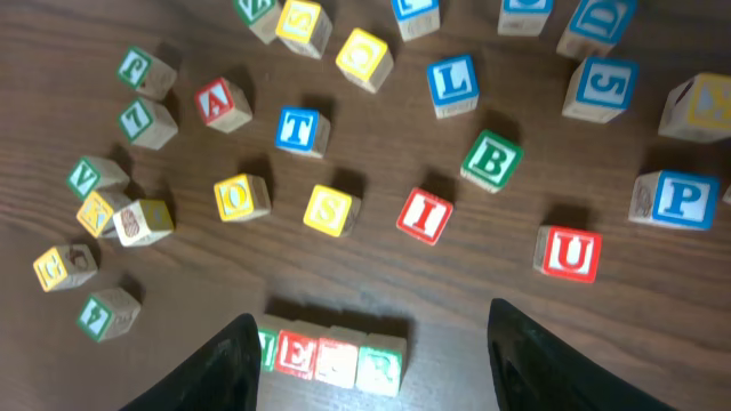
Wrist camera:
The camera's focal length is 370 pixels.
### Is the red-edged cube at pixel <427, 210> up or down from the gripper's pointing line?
down

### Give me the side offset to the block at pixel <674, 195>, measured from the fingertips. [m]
0.183 to the right

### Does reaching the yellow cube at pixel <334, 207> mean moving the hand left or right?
left

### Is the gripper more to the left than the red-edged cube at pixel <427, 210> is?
yes

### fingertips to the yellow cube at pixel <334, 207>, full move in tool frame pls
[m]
0.021 to the left, 0.041 down, 0.169 forward

